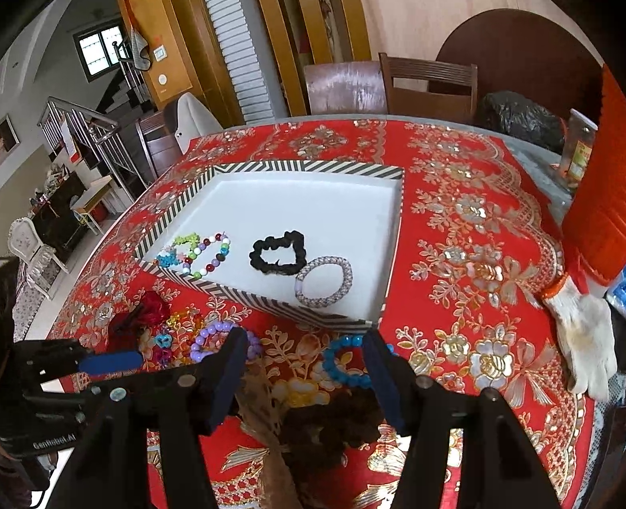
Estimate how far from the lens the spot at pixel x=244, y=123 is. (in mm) Depth: 1197 mm.
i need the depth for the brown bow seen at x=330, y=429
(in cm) The brown bow seen at x=330, y=429 sits about 13.8 cm away.
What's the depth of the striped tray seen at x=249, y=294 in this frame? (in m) Roughly 0.205 m.
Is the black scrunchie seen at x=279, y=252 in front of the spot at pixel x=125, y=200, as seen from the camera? yes
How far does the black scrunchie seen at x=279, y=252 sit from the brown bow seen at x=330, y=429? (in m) Around 0.194 m, point to point.
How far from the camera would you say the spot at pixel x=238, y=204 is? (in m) Approximately 0.364 m.
